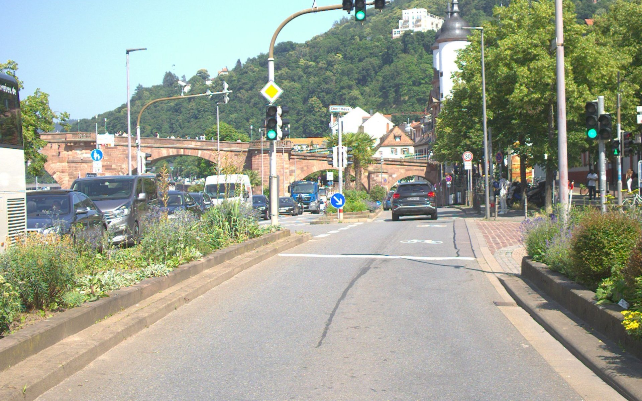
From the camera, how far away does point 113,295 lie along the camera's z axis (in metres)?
11.6

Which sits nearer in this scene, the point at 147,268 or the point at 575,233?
the point at 575,233

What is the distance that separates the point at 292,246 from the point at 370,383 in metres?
14.7

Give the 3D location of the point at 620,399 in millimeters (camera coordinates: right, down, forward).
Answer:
(2092, 1400, 7947)

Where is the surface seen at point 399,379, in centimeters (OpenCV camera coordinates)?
(61, 138, 870)

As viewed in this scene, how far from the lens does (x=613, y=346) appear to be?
9805 mm

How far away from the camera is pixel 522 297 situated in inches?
585

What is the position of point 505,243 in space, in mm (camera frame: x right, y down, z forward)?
(4080, 1024, 25105)

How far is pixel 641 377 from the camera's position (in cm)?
839

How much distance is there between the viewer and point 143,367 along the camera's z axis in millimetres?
9185

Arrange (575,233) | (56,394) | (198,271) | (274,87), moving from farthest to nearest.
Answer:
(274,87), (198,271), (575,233), (56,394)

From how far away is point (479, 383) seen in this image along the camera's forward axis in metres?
8.53

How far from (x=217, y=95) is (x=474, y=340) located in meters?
37.9

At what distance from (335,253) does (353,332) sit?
36.0 feet

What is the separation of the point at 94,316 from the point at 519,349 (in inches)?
150

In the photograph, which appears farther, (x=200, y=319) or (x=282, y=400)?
(x=200, y=319)

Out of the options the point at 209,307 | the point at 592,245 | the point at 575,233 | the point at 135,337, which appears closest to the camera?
the point at 135,337

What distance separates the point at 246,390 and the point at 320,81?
19.7 m

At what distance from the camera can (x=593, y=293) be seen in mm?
11844

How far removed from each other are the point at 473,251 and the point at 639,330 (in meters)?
14.6

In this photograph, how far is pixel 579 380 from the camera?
867cm

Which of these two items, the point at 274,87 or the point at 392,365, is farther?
the point at 274,87

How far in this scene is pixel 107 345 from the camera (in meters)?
9.66
